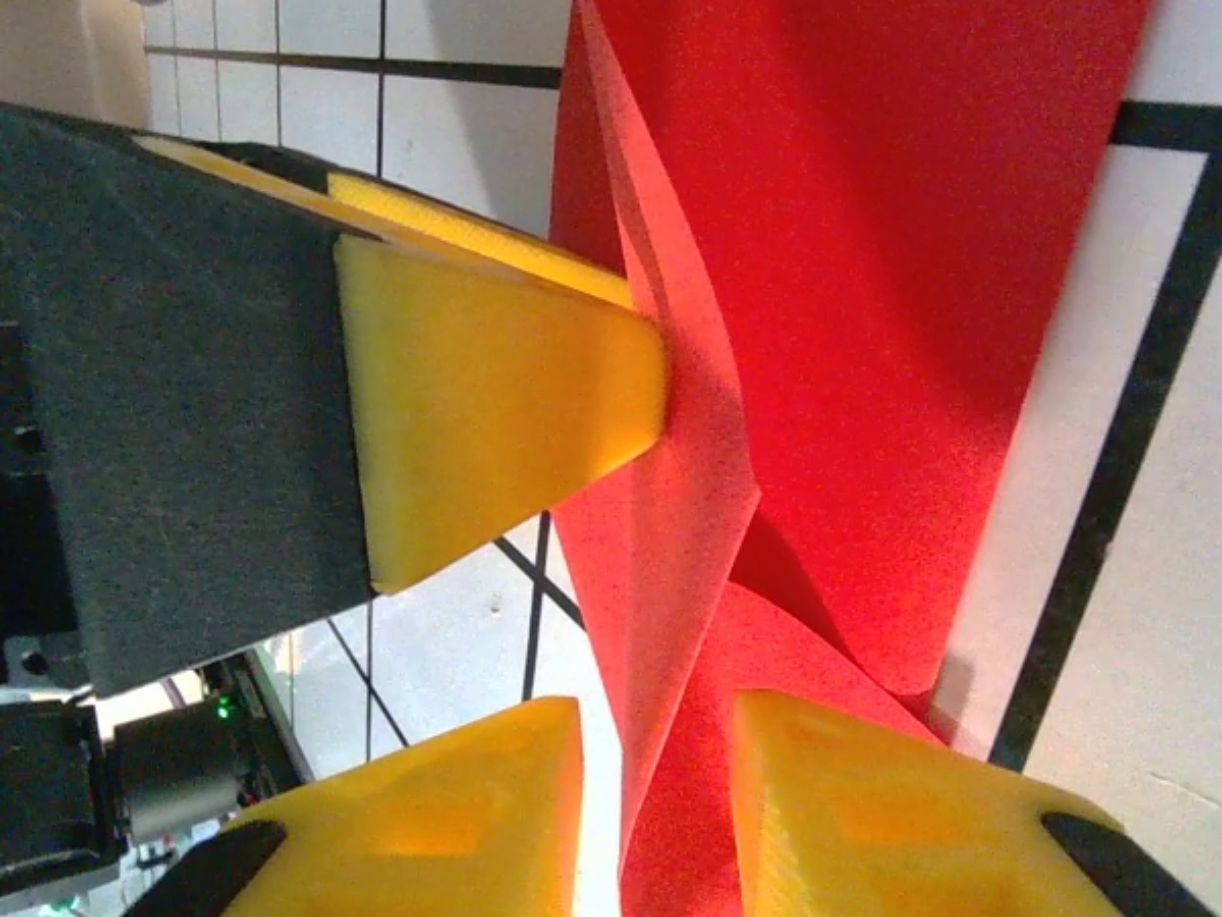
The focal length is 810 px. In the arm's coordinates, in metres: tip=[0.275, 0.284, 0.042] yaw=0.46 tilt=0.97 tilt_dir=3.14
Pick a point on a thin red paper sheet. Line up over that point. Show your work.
Thin red paper sheet: pixel (831, 147)
Spot straight below the gripper: (824, 671)
Gap right in the picture ≈ 0.004 m
Gap up in the picture ≈ 0.069 m
Picture right, in the arm's axes = (cos(yaw), sin(yaw)) = (cos(0.46), sin(0.46)) = (0.896, 0.444)
Picture up, in the arm's axes = (-sin(yaw), cos(yaw)) = (-0.444, 0.896)
Move = gap right · picture right + gap up · picture up = 0.004 · (0.896, 0.444) + 0.069 · (-0.444, 0.896) = (-0.027, 0.064) m
Goal = tip + move = (0.275, 0.284) + (-0.027, 0.064) = (0.248, 0.348) m
Distance to move = √((-0.027)² + 0.064²) = 0.069 m
Lined up before the move (within 0.02 m)? 0.069 ≥ 0.02, so no
